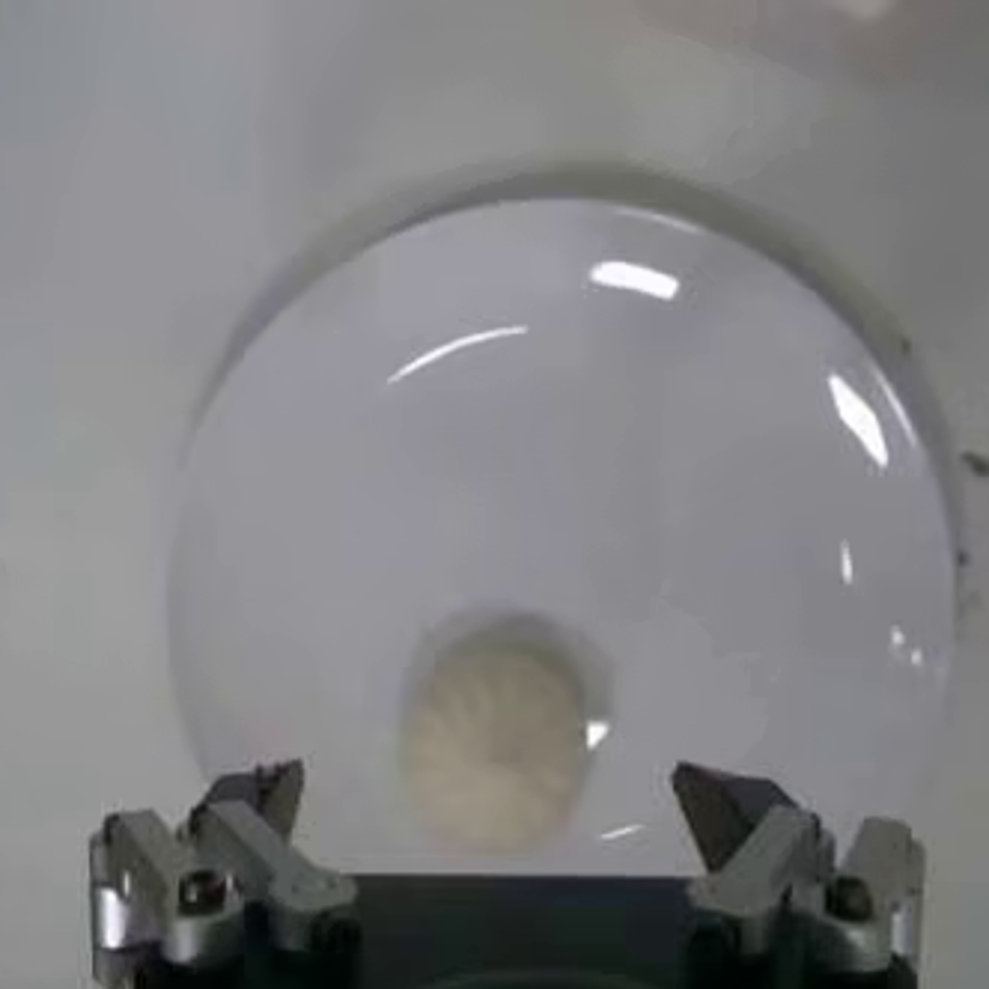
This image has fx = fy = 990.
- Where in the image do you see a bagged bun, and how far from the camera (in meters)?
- No bagged bun in view
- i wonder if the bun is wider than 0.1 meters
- No
